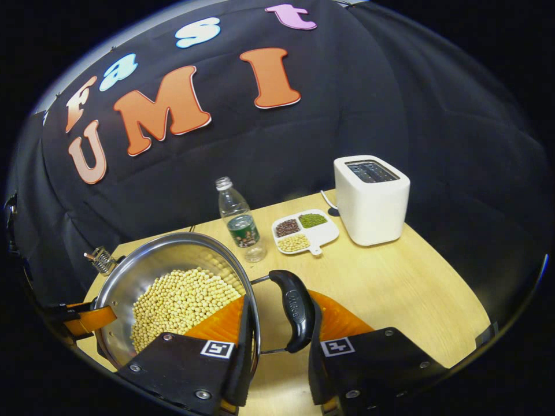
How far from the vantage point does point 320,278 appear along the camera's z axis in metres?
0.33

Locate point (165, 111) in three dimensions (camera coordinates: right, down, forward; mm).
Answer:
(-376, -372, 460)

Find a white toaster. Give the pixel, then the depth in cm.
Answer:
[372,199], 29.5 cm

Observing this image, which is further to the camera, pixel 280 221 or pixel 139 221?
pixel 139 221

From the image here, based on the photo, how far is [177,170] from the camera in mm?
580

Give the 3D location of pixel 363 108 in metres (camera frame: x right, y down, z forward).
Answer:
(0.322, -0.420, 0.544)

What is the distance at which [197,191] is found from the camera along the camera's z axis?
63.7 centimetres

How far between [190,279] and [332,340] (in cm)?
21.1

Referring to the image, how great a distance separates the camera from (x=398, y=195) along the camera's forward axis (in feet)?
0.93

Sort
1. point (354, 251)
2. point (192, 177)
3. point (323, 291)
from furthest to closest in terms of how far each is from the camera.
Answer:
1. point (192, 177)
2. point (354, 251)
3. point (323, 291)

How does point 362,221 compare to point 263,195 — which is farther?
point 263,195

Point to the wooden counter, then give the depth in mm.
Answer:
(396, 289), 252 mm

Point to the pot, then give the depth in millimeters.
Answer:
[134,274], 202 millimeters

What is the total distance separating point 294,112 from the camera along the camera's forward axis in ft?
1.80

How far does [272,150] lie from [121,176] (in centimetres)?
61.3

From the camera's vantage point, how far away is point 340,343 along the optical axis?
2.41 inches

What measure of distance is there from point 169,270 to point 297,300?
211 mm

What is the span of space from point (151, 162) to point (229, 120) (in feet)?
1.07

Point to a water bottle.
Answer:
(239, 223)

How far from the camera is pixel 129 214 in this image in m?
0.62

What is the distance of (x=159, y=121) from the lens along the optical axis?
1.549ft
